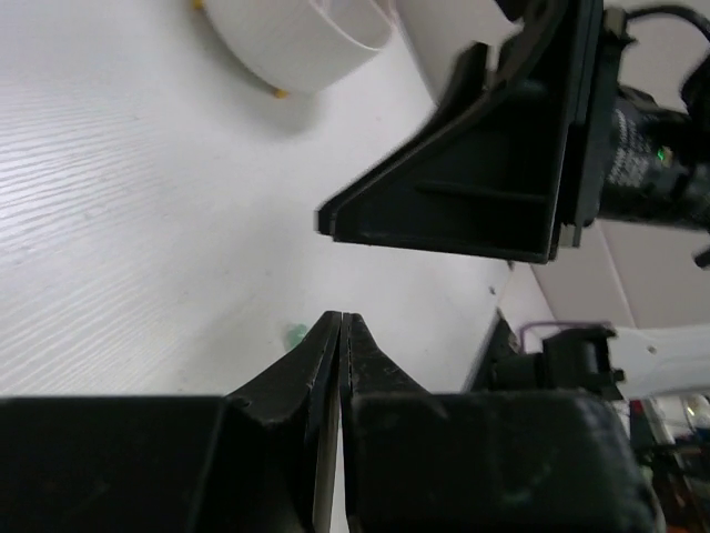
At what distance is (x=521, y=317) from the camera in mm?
686

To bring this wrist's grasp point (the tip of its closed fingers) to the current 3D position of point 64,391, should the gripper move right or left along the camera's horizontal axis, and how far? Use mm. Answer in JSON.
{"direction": "left", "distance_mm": 135}

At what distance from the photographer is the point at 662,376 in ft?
1.362

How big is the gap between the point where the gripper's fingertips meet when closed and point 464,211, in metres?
0.066

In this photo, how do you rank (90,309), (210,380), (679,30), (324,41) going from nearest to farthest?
(90,309) → (210,380) → (324,41) → (679,30)

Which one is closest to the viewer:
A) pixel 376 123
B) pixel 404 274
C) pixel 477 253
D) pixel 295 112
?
pixel 477 253

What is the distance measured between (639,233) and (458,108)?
23.75 inches

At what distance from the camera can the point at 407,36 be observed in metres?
0.679

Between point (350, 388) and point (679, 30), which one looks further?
point (679, 30)

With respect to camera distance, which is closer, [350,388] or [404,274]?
[350,388]

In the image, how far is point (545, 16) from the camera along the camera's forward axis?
156mm

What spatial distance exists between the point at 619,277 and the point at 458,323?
367 millimetres

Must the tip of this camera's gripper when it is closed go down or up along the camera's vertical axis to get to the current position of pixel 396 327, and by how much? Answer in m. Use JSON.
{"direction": "down", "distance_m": 0.037}

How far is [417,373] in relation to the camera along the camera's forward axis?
435mm

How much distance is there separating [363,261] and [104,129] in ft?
0.764

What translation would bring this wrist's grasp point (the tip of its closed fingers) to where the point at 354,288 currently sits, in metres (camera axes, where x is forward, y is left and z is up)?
(0.243, -0.002, 0.002)

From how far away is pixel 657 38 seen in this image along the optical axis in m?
0.544

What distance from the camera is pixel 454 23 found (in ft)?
2.104

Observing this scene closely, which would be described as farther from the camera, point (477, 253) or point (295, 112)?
point (295, 112)

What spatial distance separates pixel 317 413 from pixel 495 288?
0.594m

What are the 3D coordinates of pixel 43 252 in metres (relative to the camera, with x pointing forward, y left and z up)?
(0.213, 0.156, 0.010)

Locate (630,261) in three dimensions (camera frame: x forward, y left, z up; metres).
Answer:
(0.693, -0.439, 0.018)

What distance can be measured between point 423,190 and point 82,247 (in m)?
0.182

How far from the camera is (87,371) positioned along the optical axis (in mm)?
215

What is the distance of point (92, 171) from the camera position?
9.51 inches

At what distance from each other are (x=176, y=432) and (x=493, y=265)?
662mm

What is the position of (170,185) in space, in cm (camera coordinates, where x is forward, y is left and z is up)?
(27.6, 12.0, 5.5)
